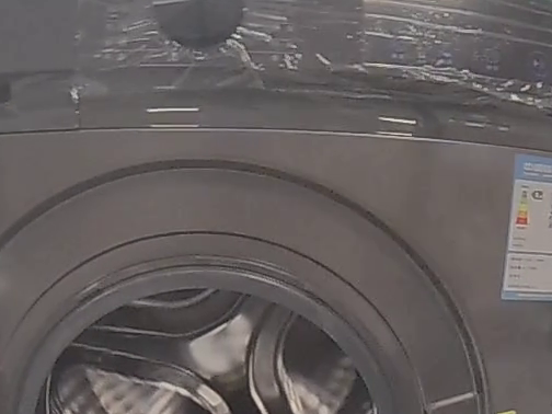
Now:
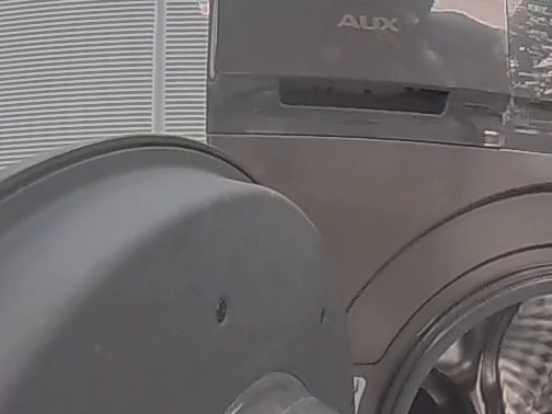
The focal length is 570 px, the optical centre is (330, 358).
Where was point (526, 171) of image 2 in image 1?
[115, 152]
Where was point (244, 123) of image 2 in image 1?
out of view
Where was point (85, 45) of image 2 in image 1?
out of view
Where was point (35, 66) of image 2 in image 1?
out of view
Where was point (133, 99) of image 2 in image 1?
out of view
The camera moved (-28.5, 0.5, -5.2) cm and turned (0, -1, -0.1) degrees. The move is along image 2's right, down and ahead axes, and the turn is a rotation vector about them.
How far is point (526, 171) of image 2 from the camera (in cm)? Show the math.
In image 1: (115, 152)
Lens distortion: too large to triangulate
Depth by eye ≈ 40.8 cm
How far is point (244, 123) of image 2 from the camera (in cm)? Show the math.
In image 1: out of view, so can't triangulate
Depth by eye ≈ 37.5 cm
